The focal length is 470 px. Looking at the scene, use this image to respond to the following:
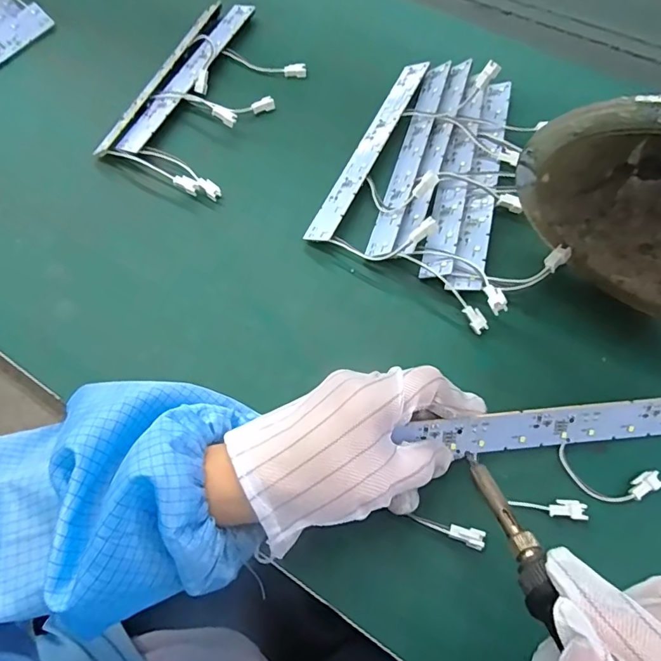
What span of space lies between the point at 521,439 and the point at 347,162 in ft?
0.789

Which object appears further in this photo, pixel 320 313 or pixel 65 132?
pixel 65 132

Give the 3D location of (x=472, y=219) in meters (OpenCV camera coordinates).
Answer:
(0.102, -0.080, 0.338)

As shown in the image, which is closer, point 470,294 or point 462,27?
point 470,294

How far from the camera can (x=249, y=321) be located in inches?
12.97

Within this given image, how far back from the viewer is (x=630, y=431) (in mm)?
274

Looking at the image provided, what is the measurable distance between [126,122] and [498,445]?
0.381 m

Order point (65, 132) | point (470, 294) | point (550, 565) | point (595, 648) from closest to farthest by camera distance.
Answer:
point (595, 648) → point (550, 565) → point (470, 294) → point (65, 132)

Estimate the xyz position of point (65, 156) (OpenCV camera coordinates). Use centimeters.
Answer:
(-23.0, -15.1, 40.9)

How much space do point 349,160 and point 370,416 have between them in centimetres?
22.7

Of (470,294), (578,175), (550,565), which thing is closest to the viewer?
(550,565)

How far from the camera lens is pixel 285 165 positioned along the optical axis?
1.240 ft

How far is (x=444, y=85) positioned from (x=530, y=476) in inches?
12.19

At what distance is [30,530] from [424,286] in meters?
0.271

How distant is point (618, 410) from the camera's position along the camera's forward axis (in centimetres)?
26.9

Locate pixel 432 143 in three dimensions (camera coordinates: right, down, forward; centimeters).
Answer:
(7.9, -14.4, 36.3)

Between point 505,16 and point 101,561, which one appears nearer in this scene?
point 101,561

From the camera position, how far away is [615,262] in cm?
30.6

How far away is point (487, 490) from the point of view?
0.236 m

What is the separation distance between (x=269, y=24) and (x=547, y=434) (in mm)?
428

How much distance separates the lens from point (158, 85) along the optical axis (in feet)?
1.345

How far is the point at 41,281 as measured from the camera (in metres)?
0.350

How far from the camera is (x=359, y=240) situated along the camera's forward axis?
0.345m
